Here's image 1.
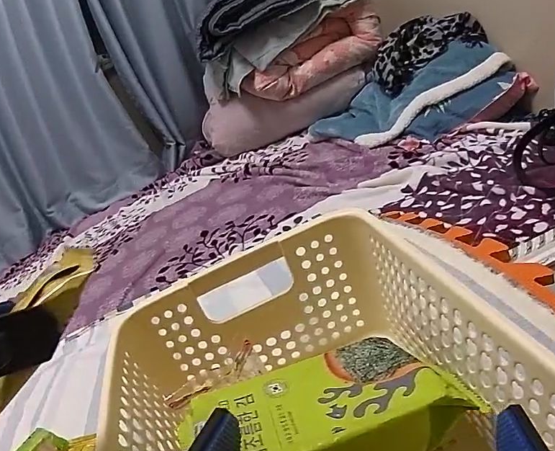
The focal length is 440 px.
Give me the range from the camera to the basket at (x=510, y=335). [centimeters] About 15.0 centimeters
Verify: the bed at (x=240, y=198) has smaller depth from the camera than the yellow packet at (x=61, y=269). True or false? False
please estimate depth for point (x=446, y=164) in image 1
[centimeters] About 84.6 centimeters
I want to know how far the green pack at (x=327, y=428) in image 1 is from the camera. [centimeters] About 17.6 centimeters
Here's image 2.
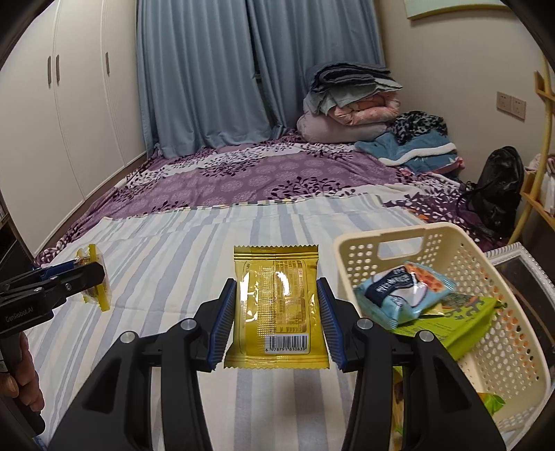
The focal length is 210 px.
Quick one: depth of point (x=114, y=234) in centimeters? About 61.6 centimeters
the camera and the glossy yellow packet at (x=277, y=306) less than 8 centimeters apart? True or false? False
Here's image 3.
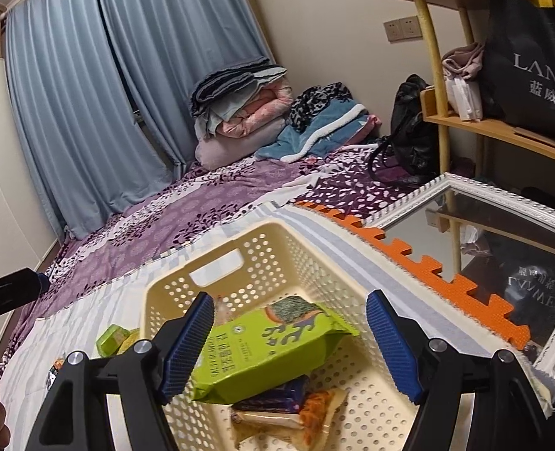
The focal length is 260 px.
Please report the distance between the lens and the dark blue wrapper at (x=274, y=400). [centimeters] About 17.0 centimeters
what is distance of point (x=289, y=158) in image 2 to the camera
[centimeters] About 107.9 centimeters
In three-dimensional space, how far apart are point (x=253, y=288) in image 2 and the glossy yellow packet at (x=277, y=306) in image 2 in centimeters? About 1.7 centimeters
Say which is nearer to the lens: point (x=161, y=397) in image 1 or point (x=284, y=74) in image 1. Point (x=161, y=397) in image 1
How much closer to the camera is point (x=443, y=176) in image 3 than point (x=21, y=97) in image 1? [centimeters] 92.4 centimeters
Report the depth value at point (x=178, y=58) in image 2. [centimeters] About 100.8 centimeters
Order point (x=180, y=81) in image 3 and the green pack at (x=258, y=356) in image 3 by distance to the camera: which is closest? The green pack at (x=258, y=356) in image 3
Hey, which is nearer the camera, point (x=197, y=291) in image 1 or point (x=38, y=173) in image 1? Point (x=197, y=291) in image 1
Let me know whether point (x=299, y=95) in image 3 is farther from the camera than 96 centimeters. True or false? True
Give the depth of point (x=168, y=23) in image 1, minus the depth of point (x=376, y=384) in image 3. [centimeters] 132.5 centimeters
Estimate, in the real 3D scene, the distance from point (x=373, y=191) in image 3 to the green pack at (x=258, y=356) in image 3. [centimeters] About 63.9 centimeters
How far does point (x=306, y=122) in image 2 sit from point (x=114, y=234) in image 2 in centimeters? About 122.4 centimeters
